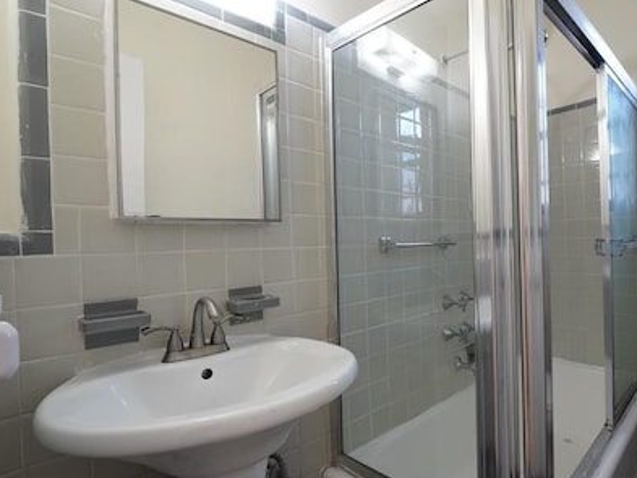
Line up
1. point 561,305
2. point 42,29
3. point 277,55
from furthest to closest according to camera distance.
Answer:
1. point 561,305
2. point 277,55
3. point 42,29

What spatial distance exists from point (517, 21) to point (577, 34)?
1.57ft

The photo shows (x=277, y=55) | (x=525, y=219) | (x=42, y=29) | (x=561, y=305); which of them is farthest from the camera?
(x=561, y=305)

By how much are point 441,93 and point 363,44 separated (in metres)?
0.31

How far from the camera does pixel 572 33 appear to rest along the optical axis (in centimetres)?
106

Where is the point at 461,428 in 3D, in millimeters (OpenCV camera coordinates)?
(454, 593, 1115)

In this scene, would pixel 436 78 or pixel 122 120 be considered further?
pixel 436 78

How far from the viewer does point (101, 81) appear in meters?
0.98

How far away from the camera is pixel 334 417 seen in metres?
1.30

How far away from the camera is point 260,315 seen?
117 cm

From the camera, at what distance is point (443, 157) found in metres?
1.19

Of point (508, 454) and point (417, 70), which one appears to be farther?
point (417, 70)

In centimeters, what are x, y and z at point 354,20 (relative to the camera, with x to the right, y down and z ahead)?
(13, -70, 123)

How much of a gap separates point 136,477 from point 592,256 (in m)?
1.86

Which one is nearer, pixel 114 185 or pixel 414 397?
pixel 114 185

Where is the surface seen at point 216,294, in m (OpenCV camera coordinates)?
(-0.25, 0.15, 1.11)

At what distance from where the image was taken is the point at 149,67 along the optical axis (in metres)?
1.03

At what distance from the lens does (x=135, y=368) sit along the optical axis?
3.10 ft

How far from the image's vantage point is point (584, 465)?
3.50 ft

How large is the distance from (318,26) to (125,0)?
1.88 ft

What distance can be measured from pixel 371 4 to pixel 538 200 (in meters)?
1.11

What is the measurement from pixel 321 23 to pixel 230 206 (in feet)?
2.37

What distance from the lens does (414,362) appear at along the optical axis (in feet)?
4.64
